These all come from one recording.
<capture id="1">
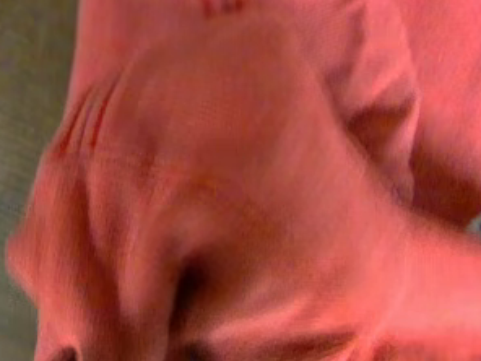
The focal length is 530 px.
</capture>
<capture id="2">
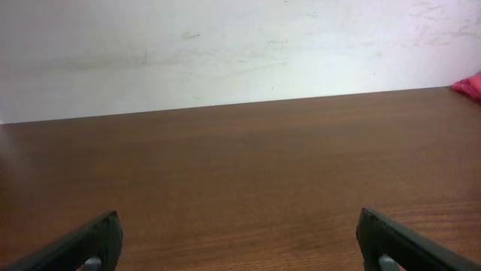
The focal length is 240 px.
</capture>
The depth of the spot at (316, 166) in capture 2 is 38.9 centimetres.
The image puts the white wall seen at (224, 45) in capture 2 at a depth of 55.4 centimetres.
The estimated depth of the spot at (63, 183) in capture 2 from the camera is 38.7 centimetres.
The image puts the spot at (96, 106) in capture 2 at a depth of 59.8 centimetres.
